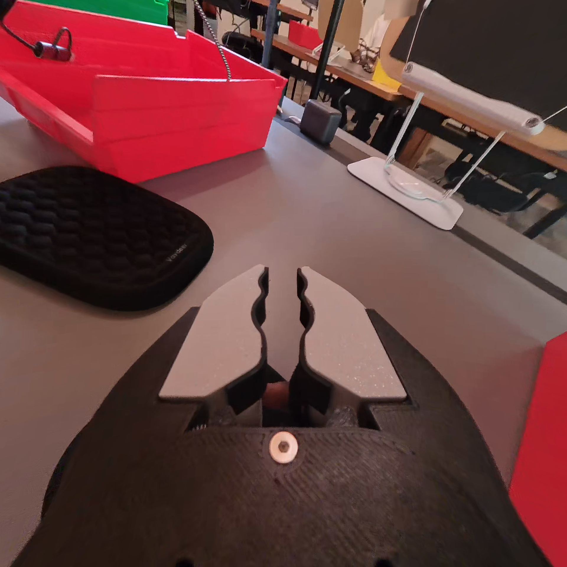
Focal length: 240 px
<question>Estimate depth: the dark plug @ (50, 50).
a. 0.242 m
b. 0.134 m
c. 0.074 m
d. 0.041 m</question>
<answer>a</answer>
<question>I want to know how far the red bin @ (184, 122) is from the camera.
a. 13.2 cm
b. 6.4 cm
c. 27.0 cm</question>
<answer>c</answer>
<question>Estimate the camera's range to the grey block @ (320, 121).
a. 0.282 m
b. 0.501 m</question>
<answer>b</answer>
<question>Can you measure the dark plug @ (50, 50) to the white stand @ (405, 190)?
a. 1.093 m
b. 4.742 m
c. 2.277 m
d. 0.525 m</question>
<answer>d</answer>
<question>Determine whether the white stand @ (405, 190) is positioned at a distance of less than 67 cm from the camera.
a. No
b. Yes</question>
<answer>b</answer>
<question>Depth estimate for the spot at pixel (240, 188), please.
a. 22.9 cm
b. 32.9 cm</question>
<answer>b</answer>
